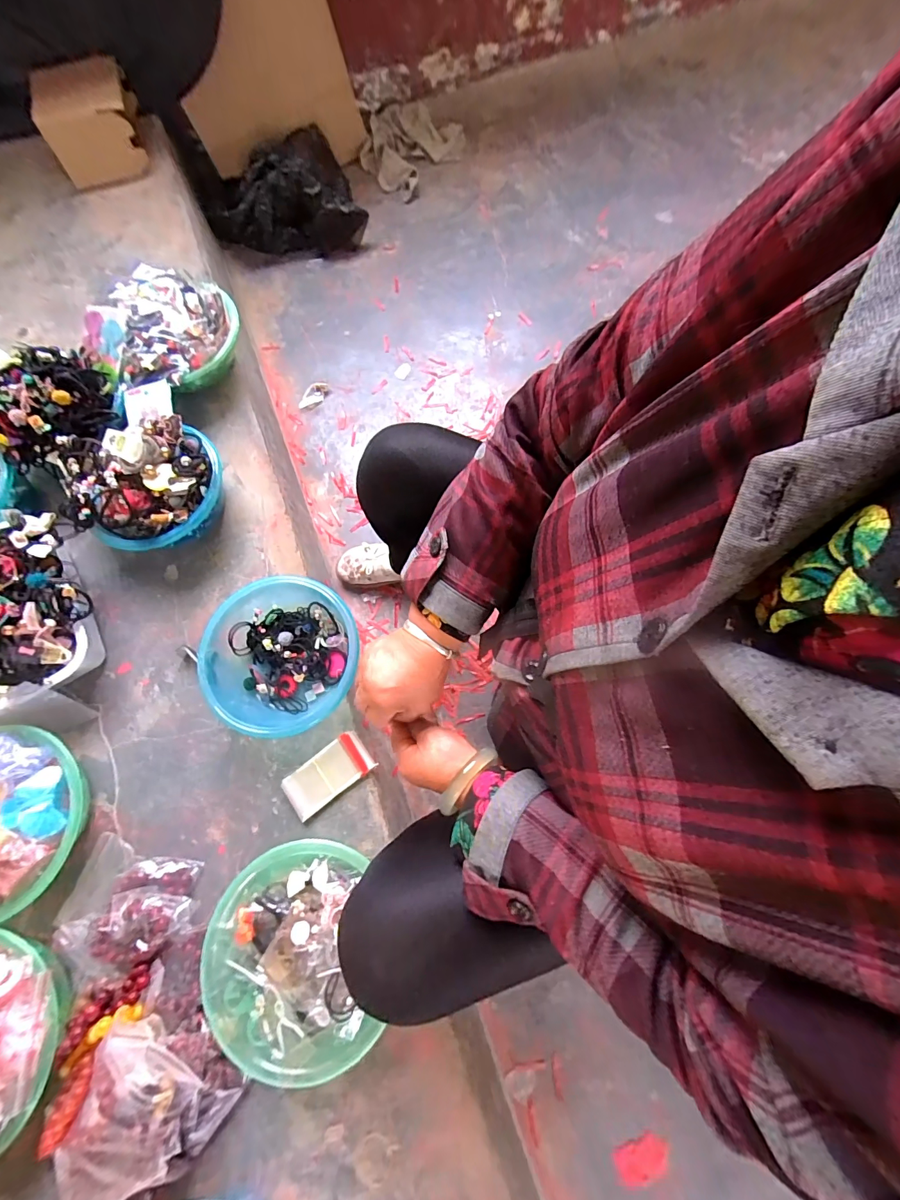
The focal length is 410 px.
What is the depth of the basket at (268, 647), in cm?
61.6
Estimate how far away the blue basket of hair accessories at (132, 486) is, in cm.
67.0
